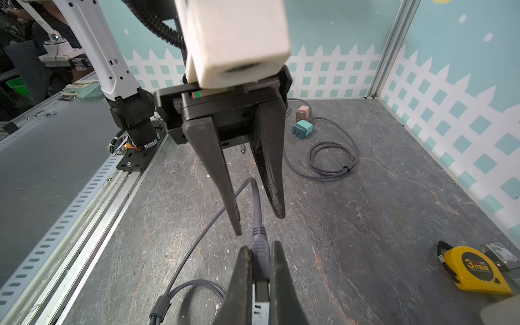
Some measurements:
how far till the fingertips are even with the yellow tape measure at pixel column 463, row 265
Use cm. About 11.0 centimetres
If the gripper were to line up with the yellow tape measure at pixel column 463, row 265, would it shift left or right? Right
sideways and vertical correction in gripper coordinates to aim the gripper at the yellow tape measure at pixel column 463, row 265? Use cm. 29.8 centimetres to the right / 16.1 centimetres down
